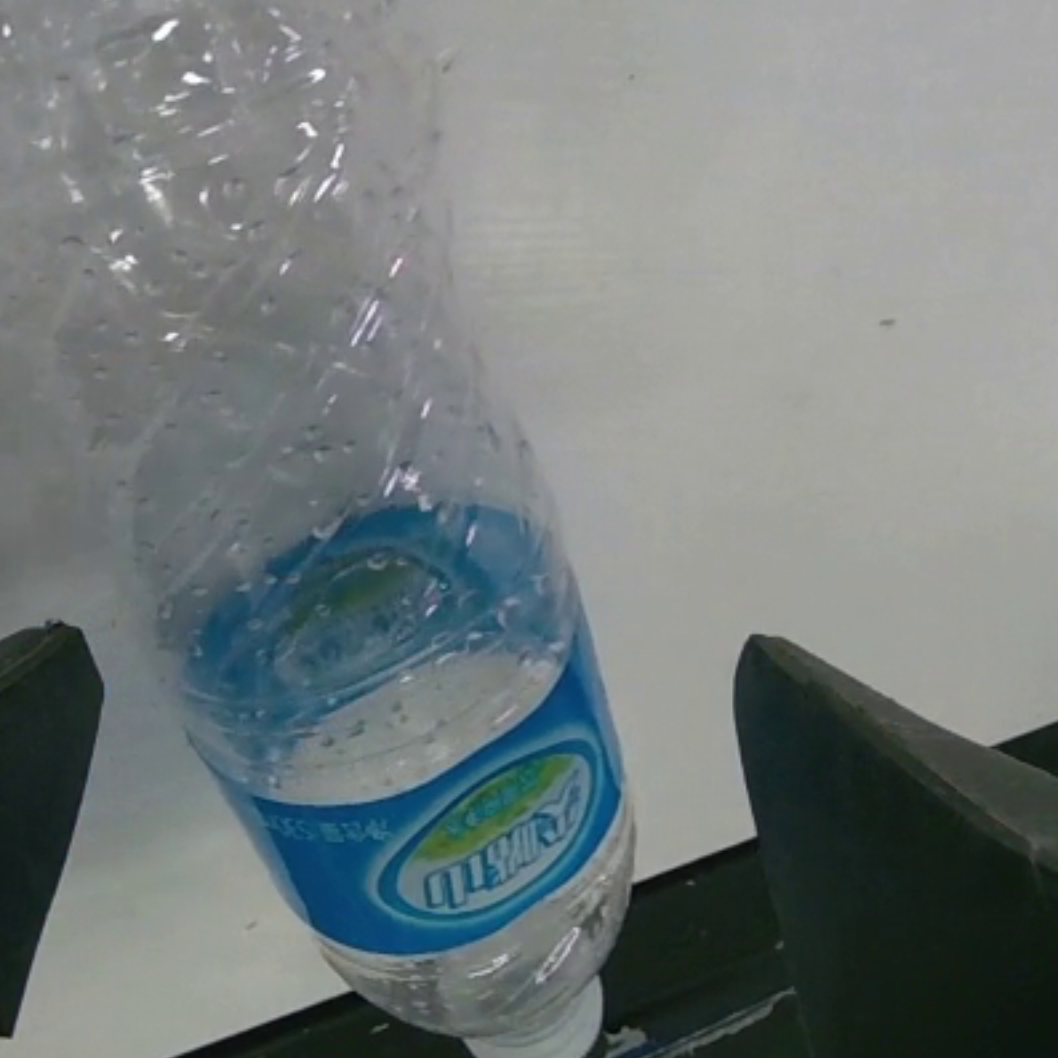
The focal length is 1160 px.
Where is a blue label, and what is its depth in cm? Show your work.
Position in the image: (411, 870)
Edges: (288, 895), (613, 742)
Span in the image = sqrt((613 - 288)**2 + (895 - 742)**2) = 359 px
Physical span ~ 5.4 cm
Depth = focal length * physical span / span in the image = 1160 * 5.4 / 359 = 17.4 cm
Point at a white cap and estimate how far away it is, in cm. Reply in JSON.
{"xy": [529, 1056], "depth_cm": 22.8}
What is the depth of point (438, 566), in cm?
15.7
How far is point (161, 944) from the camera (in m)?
0.227
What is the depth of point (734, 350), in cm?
23.5
